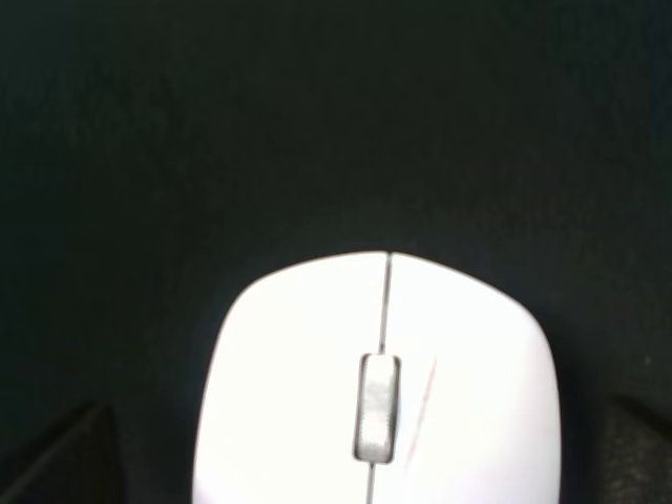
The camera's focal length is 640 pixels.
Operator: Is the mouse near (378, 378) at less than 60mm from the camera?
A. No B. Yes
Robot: A
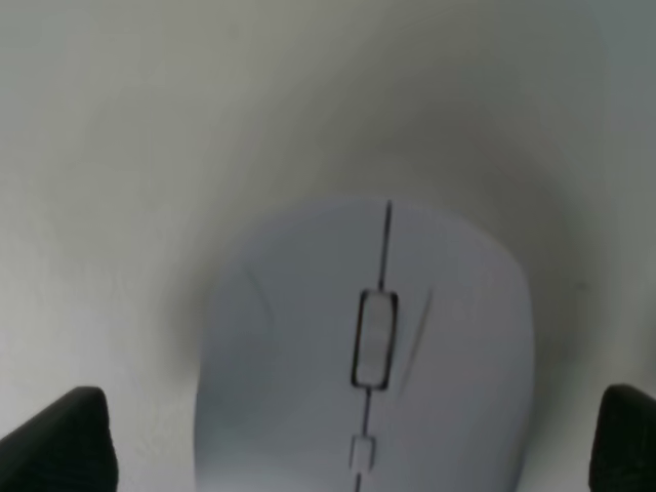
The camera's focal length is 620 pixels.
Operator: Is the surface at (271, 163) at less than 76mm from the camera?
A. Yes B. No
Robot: B
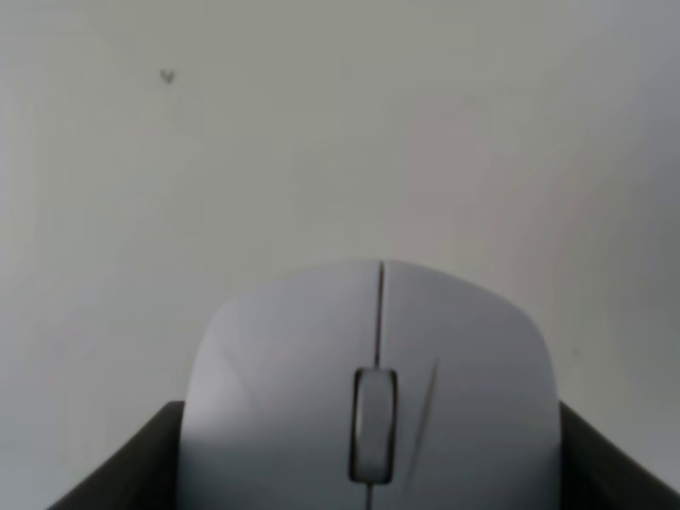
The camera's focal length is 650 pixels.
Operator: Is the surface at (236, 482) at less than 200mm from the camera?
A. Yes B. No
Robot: A
